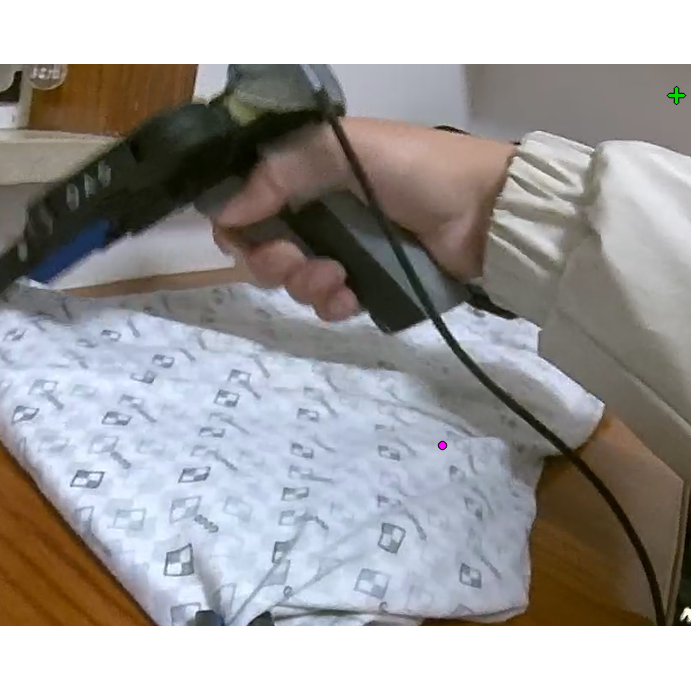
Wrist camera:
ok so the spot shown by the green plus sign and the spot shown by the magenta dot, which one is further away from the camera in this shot The spot shown by the green plus sign
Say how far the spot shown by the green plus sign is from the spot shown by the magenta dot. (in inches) 30.9 inches
